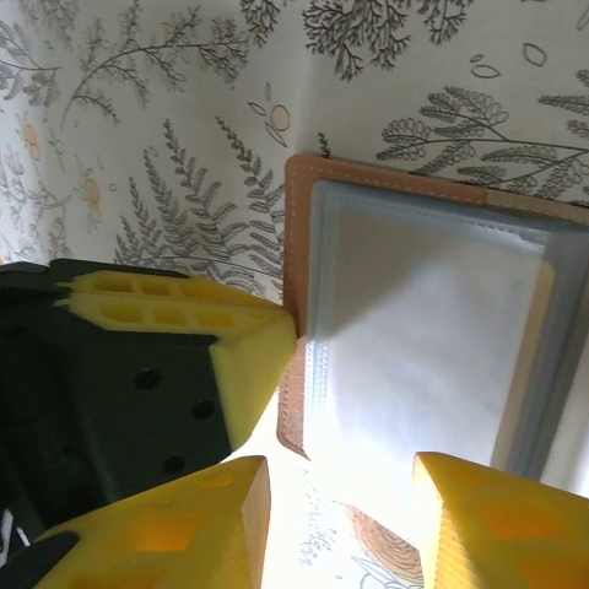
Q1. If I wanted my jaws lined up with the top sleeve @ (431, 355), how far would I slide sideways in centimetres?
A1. Right 2.2 cm.

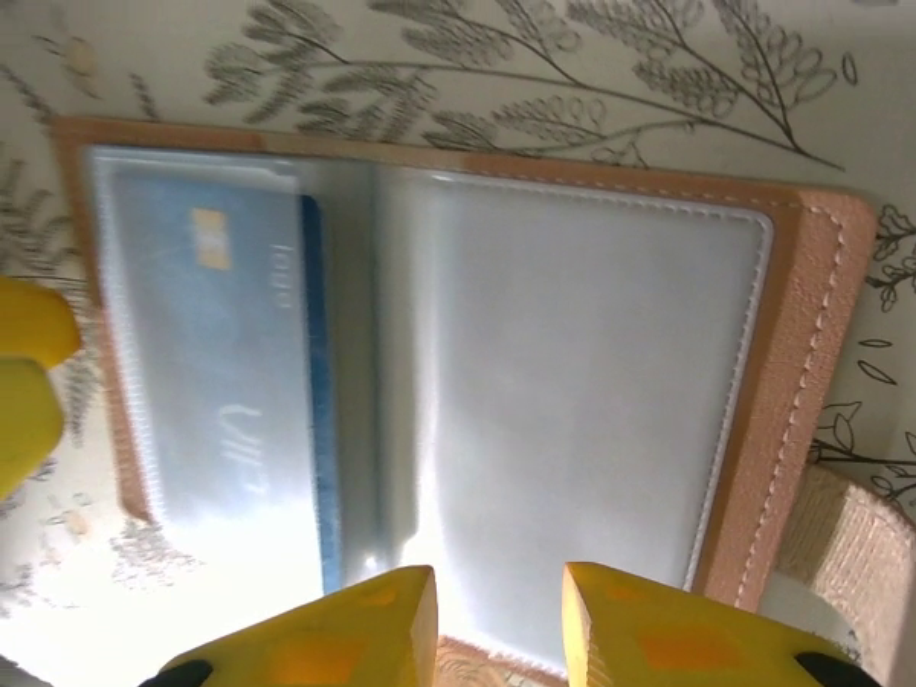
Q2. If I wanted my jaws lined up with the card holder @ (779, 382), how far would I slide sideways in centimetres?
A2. Right 4.1 cm.

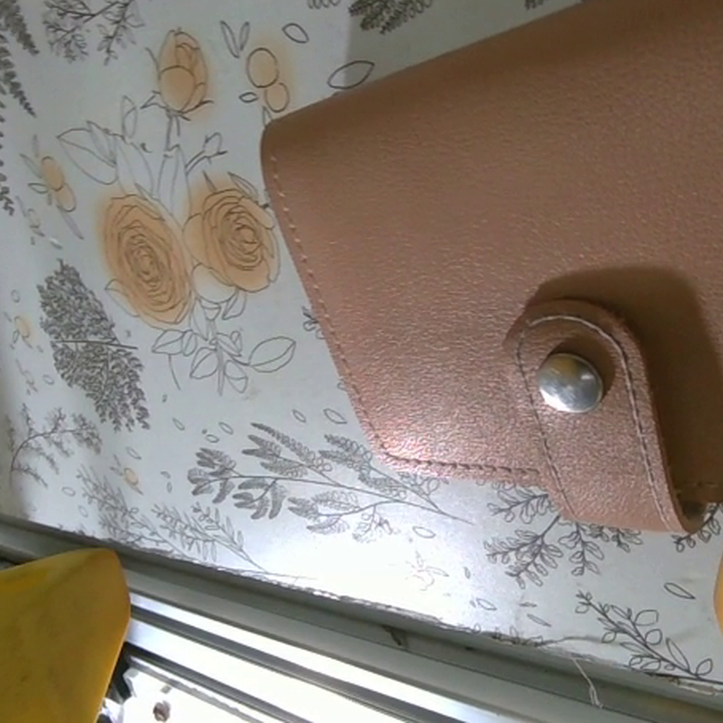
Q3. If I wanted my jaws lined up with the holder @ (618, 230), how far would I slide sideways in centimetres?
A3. Right 2.7 cm.

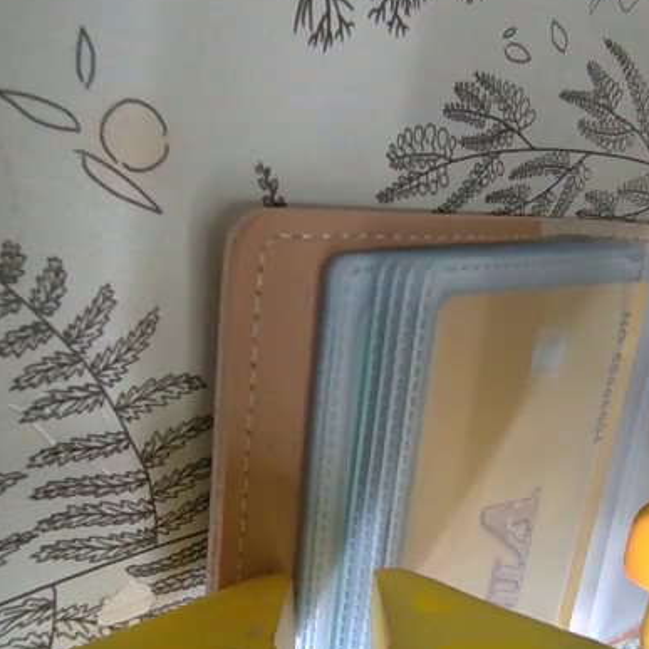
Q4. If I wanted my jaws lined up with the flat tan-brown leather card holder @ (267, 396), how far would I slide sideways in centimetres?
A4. Left 0.9 cm.

